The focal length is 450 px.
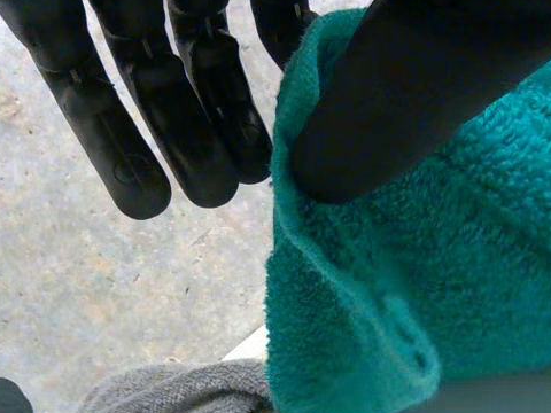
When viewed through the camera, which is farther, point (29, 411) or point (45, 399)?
point (45, 399)

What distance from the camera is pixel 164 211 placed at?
57.8cm

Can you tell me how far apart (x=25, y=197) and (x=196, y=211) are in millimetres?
208

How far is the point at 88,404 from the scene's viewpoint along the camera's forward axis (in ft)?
1.004

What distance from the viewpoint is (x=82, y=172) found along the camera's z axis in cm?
55.5

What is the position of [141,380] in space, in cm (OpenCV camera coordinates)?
(-9.4, 12.2, 31.2)

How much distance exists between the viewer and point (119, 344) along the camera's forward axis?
553 mm

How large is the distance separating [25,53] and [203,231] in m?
0.313

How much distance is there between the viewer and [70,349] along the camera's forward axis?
0.538 meters

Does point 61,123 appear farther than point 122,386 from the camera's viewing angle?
Yes

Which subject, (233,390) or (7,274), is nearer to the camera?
(233,390)

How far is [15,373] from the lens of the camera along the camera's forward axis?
1.708 feet

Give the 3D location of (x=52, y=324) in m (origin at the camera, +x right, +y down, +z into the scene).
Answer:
(-0.271, 0.143, 0.535)

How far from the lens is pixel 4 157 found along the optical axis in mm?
533

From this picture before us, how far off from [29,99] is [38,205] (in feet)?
0.436

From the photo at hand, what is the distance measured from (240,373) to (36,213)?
38.3 cm

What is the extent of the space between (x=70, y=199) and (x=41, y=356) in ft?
0.633

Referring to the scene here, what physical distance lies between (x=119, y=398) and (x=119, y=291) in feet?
0.910

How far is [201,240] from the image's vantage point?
0.587 meters

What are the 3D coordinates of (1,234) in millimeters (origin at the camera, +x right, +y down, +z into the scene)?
(-328, 34, 527)

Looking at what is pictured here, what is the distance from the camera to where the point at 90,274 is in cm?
55.0
